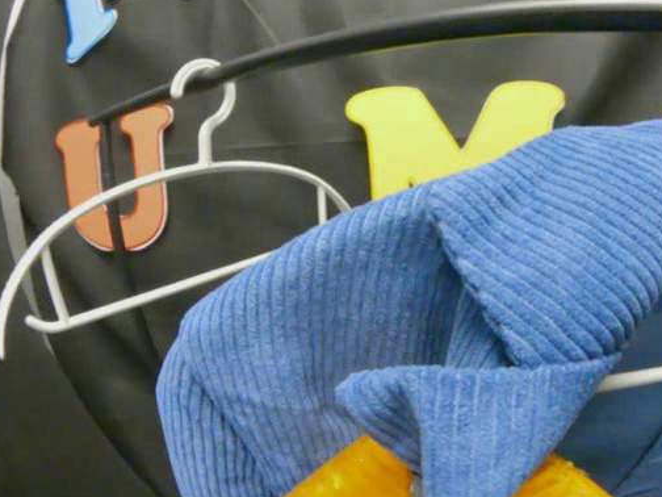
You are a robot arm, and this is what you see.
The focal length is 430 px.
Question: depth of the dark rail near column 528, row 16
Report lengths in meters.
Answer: Approximately 0.135 m.

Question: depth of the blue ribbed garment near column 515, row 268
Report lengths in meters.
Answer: Approximately 0.098 m.

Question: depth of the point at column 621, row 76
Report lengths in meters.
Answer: Approximately 0.487 m.

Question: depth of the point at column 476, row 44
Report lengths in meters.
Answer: Approximately 0.540 m.

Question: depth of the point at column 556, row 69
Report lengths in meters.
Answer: Approximately 0.514 m.

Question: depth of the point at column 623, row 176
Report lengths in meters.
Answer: Approximately 0.094 m.

